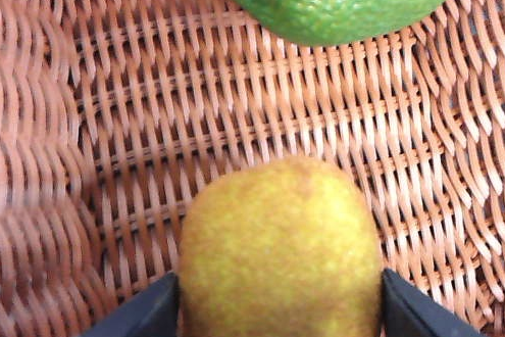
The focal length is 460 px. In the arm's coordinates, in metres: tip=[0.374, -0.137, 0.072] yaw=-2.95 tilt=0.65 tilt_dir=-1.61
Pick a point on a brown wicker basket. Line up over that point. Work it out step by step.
Brown wicker basket: at (111, 83)
Spot straight below the gripper: (284, 284)
Error right in the picture ≈ -0.055 m
Error up in the picture ≈ 0.069 m
Picture right, in the arm's axes = (cos(yaw), sin(yaw)) = (cos(-2.95), sin(-2.95)) = (-0.982, -0.190)
Picture up, in the arm's axes = (-sin(yaw), cos(yaw)) = (0.190, -0.982)
Move = error right * picture right + error up * picture up = -0.055 * (-0.982, -0.190) + 0.069 * (0.190, -0.982) = (0.067, -0.057) m
Goal = tip + move = (0.374, -0.137) + (0.067, -0.057) = (0.441, -0.194) m
Distance to move = sqrt(0.067^2 + (-0.057)^2) = 0.088 m
Lined up to begin with (within 0.02 m)? 0.088 >= 0.02, so no
